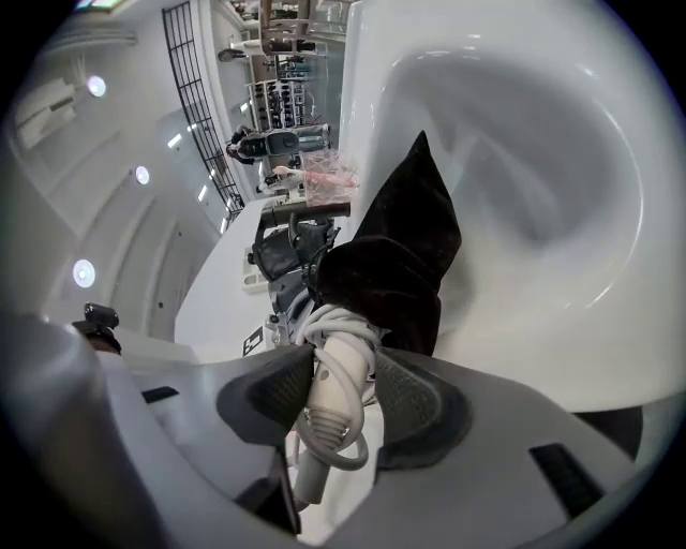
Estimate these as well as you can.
How far away does the spot at pixel (225, 323) sit from the point where this was shot?
(A) 4.99 meters (B) 2.45 meters
(B) 2.45 meters
Could you check if the spot at pixel (355, 349) is closer to the camera than 0.04 meters?
(A) No (B) Yes
(A) No
What's the length of the vector from the spot at pixel (355, 349) to the spot at pixel (236, 262)?
(A) 3.88 meters (B) 1.84 meters
(A) 3.88 meters
